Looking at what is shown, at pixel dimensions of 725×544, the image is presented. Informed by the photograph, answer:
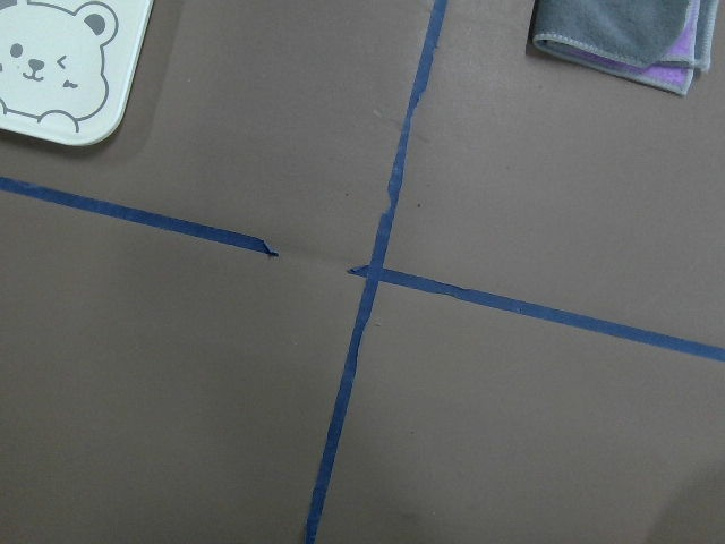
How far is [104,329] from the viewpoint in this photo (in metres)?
0.386

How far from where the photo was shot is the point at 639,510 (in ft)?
1.306

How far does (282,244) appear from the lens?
39.2 cm

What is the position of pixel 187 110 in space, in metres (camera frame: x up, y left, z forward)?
(0.119, 0.132, 0.391)

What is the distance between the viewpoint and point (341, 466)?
39.1 centimetres

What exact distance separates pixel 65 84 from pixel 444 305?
0.327m

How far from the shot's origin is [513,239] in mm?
398

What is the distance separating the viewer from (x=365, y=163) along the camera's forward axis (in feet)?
1.295

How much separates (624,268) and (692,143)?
0.364ft

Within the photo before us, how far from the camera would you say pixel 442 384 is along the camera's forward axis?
395 millimetres

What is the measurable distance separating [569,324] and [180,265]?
296mm

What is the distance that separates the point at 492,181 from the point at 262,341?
21.1 centimetres

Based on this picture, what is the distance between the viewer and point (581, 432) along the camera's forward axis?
39.7cm

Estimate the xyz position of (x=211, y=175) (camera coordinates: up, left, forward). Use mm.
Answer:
(71, 114, 391)

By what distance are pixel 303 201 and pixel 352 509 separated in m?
0.233

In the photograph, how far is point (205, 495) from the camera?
0.387m

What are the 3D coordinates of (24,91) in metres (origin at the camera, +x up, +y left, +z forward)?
(0.132, 0.251, 0.386)

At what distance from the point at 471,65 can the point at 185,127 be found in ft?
0.725
